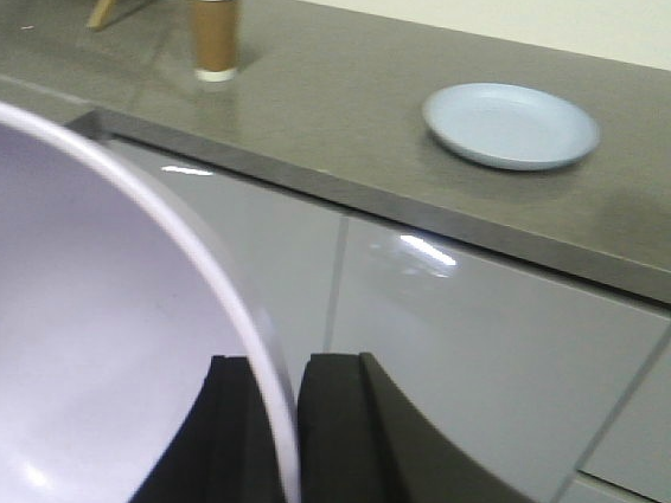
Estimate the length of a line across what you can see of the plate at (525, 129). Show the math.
Actual span ≈ 23.2 cm
Edges: (423, 115), (598, 139)
Span in pixels = sqrt((598 - 423)^2 + (139 - 115)^2) = 177 px
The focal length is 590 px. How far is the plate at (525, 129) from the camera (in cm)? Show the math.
Depth = focal length * actual span / span in pixels = 590 * 23.2 / 177 = 77.3 cm
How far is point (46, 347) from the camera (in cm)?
16.4
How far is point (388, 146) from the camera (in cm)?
81.5
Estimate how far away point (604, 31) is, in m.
1.07
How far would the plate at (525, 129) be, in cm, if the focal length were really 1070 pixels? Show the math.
Depth = focal length * actual span / span in pixels = 1070 * 23.2 / 177 = 140.2 cm
